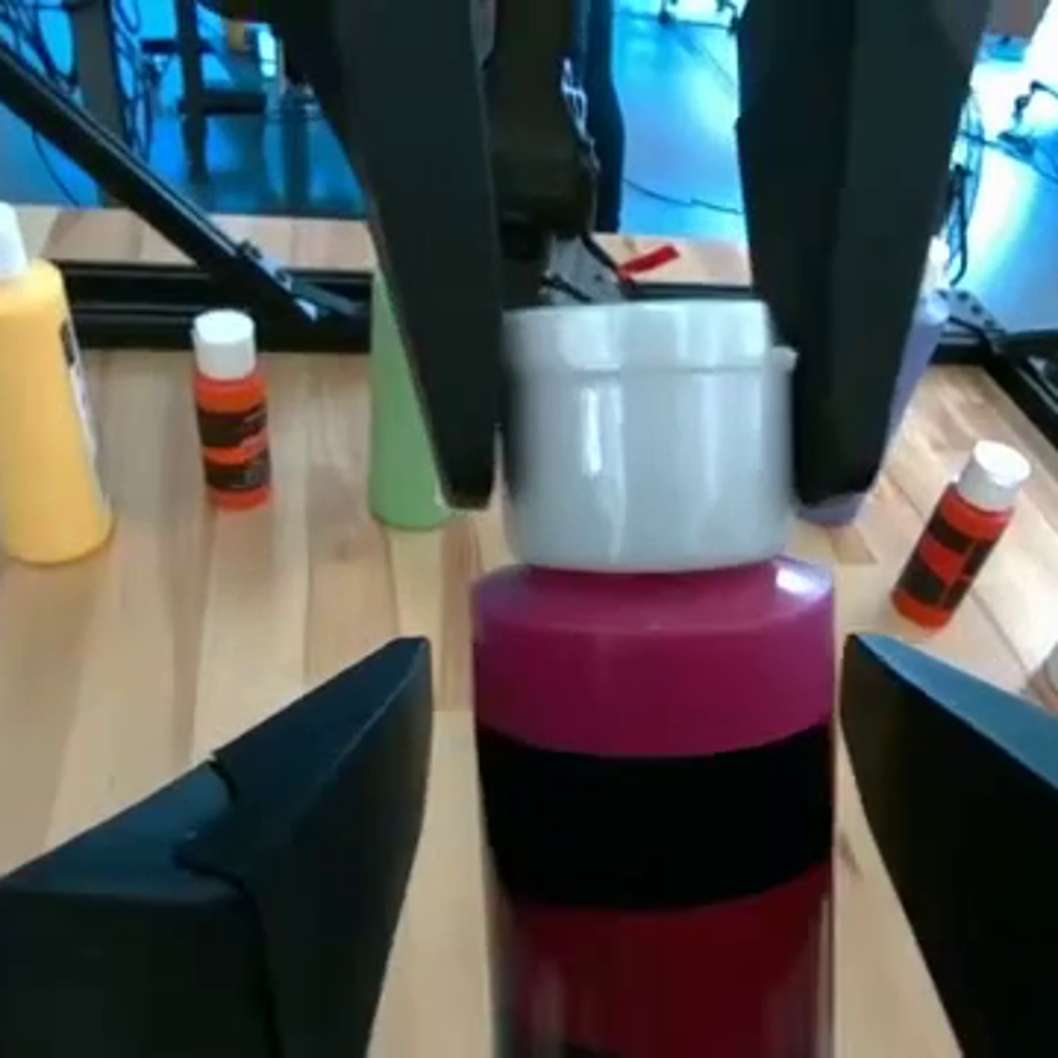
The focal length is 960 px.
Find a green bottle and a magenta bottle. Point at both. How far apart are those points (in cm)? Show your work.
Green bottle: pixel (407, 489), depth ≈ 47.9 cm
Magenta bottle: pixel (653, 674), depth ≈ 7.4 cm
Difference across the image ≈ 9.1 cm
Depth difference = 47.9 - 7.4 = 40.5 cm
Straight-line distance = √(difference across the image² + depth difference²) = √(9.1² + 40.5²) = 41.5 cm
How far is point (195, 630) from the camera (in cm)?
42.8
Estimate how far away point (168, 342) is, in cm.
58.3
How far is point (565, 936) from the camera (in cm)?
8.0
